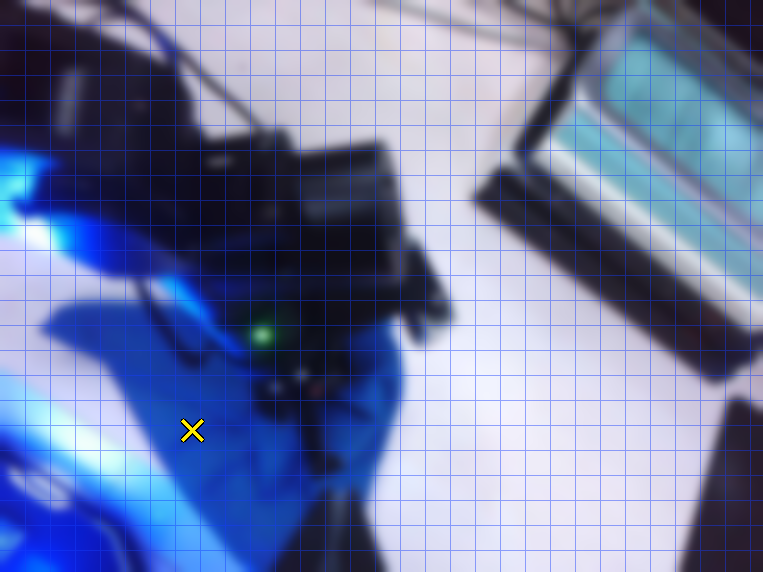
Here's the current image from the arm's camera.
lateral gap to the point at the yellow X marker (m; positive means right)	-0.124
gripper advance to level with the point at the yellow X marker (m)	0.190
